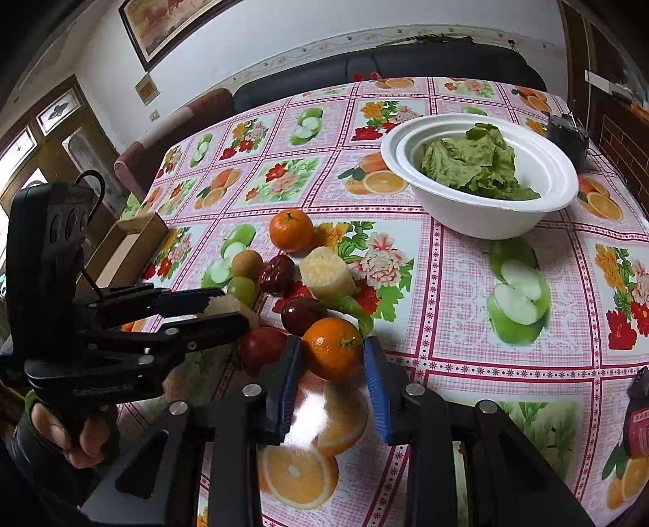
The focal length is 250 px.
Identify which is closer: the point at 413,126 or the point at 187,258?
the point at 413,126

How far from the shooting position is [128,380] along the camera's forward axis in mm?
72

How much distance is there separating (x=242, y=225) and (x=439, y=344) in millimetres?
225

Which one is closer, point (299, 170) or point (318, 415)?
point (318, 415)

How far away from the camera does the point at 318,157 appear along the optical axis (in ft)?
0.966

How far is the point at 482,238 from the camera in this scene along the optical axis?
14.6 cm

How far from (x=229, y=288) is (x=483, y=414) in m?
0.178

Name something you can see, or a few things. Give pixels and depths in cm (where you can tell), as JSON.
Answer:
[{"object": "red apple", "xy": [262, 347], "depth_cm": 13.8}, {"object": "white bowl", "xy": [487, 219], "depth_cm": 12.4}, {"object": "cardboard box", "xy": [130, 247]}, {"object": "dark sofa", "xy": [406, 65]}, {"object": "chunk", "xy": [227, 306], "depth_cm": 15.7}]

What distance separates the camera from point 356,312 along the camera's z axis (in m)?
0.146

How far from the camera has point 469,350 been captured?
0.124 m

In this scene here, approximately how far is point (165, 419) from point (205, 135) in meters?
0.560

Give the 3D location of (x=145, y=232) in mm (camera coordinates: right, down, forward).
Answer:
(-263, -66, 279)

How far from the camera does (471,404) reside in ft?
0.346

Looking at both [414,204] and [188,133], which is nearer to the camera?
[414,204]

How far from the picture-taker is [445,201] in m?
0.131

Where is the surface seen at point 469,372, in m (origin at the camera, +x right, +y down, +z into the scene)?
(0.077, 0.052, 0.116)

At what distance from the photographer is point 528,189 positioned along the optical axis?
5.13 inches

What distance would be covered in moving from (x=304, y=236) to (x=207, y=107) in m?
1.761
